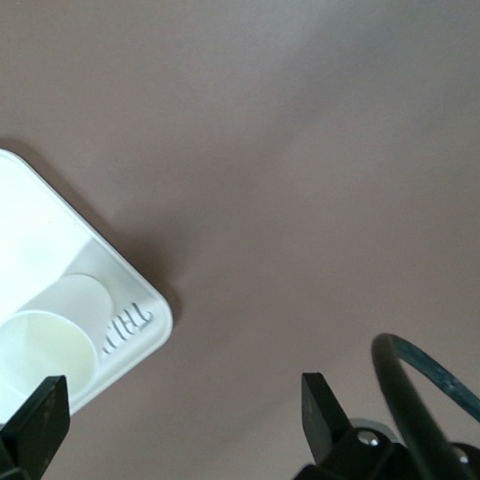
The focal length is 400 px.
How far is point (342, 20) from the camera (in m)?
0.276
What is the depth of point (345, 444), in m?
0.102
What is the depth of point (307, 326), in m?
0.356
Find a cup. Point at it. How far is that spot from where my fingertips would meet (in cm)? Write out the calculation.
Where the fingertips would meet: pixel (184, 380), depth ≈ 16.4 cm
Cup: pixel (49, 330), depth ≈ 31.1 cm
Forward = object depth - fingertip depth = 31.1 - 16.4 = 14.7 cm
Right of the fingertips ≈ -11.6 cm
Down from the fingertips ≈ 1.5 cm
Distance = √(forward² + right² + down²) = √(14.7² + (-11.6)² + 1.5²) = 18.8 cm
